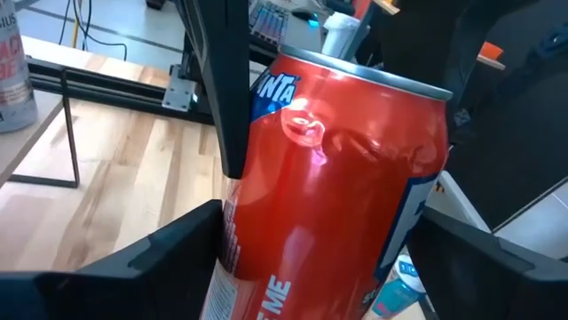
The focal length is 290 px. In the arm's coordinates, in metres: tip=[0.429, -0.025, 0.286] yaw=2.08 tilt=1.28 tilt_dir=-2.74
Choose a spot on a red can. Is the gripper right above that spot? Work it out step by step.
Red can: pixel (346, 152)
Spot straight below the gripper: below the image
Offset right in the image ~ -0.010 m
Offset up in the image ~ -0.021 m, after correcting for the viewing angle (in raw pixels, the point is above the landing spot)
Image right, in the arm's axes = (cos(yaw), sin(yaw)) = (cos(2.08), sin(2.08)) = (-0.487, 0.873)
Image up, in the arm's axes = (-sin(yaw), cos(yaw)) = (-0.873, -0.487)
Move = offset right * image right + offset up * image up = -0.010 * (-0.487, 0.873) + (-0.021) * (-0.873, -0.487) = (0.023, 0.001) m
Target = tip + move = (0.429, -0.025) + (0.023, 0.001) = (0.452, -0.024) m
Length of the move = sqrt(0.023**2 + 0.001**2) = 0.023 m
Lined up (within 0.02 m)? 0.023 >= 0.02, so no
